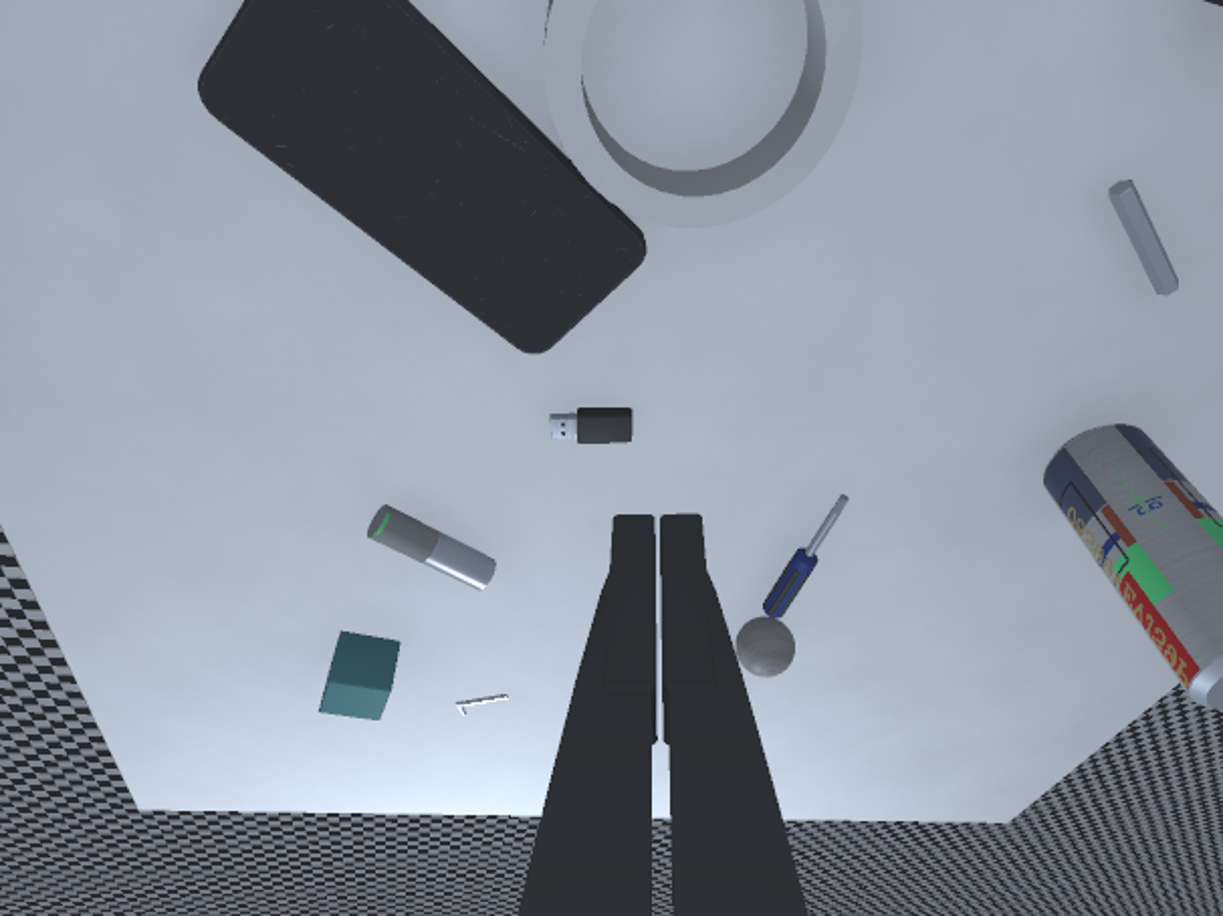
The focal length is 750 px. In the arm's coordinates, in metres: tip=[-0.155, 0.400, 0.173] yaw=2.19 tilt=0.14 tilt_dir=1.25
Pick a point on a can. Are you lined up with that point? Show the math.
Can: pixel (1177, 567)
Spot straight below the gripper: (609, 169)
Error right in the image ~ 0.226 m
Error up in the image ~ -0.153 m
Image right, in the arm's axes = (cos(yaw), sin(yaw)) = (cos(2.19), sin(2.19)) = (-0.580, 0.814)
Image up, in the arm's axes = (-sin(yaw), cos(yaw)) = (-0.814, -0.580)
Move = error right * image right + error up * image up = 0.226 * (-0.580, 0.814) + (-0.153) * (-0.814, -0.580) = (-0.007, 0.273) m
New position = tip + move = (-0.155, 0.400) + (-0.007, 0.273) = (-0.162, 0.673) m
Length of the move = sqrt((-0.007)**2 + 0.273**2) = 0.273 m
Lined up (within 0.02 m)? 0.273 >= 0.02, so no
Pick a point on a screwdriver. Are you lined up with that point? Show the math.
Screwdriver: pixel (800, 567)
Spot straight below the gripper: (609, 169)
Error right in the image ~ 0.094 m
Error up in the image ~ -0.225 m
Image right, in the arm's axes = (cos(yaw), sin(yaw)) = (cos(2.19), sin(2.19)) = (-0.580, 0.814)
Image up, in the arm's axes = (-sin(yaw), cos(yaw)) = (-0.814, -0.580)
Move = error right * image right + error up * image up = 0.094 * (-0.580, 0.814) + (-0.225) * (-0.814, -0.580) = (0.129, 0.207) m
New position = tip + move = (-0.155, 0.400) + (0.129, 0.207) = (-0.026, 0.607) m
Length of the move = sqrt(0.129**2 + 0.207**2) = 0.244 m
Lined up (within 0.02 m)? 0.244 >= 0.02, so no
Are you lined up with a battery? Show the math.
Battery: pixel (430, 547)
Spot straight below the gripper: (609, 169)
Error right in the image ~ -0.099 m
Error up in the image ~ -0.184 m
Image right, in the arm's axes = (cos(yaw), sin(yaw)) = (cos(2.19), sin(2.19)) = (-0.580, 0.814)
Image up, in the arm's axes = (-sin(yaw), cos(yaw)) = (-0.814, -0.580)
Move = error right * image right + error up * image up = -0.099 * (-0.580, 0.814) + (-0.184) * (-0.814, -0.580) = (0.207, 0.026) m
New position = tip + move = (-0.155, 0.400) + (0.207, 0.026) = (0.052, 0.426) m
Length of the move = sqrt(0.207**2 + 0.026**2) = 0.209 m
Lined up (within 0.02 m)? 0.209 >= 0.02, so no
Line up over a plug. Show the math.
Plug: pixel (594, 426)
Spot straight below the gripper: (609, 169)
Error right in the image ~ -0.013 m
Error up in the image ~ -0.121 m
Image right, in the arm's axes = (cos(yaw), sin(yaw)) = (cos(2.19), sin(2.19)) = (-0.580, 0.814)
Image up, in the arm's axes = (-sin(yaw), cos(yaw)) = (-0.814, -0.580)
Move = error right * image right + error up * image up = -0.013 * (-0.580, 0.814) + (-0.121) * (-0.814, -0.580) = (0.106, 0.060) m
New position = tip + move = (-0.155, 0.400) + (0.106, 0.060) = (-0.049, 0.460) m
Length of the move = sqrt(0.106**2 + 0.060**2) = 0.122 m
Lined up already (within 0.02 m)? 0.122 >= 0.02, so no
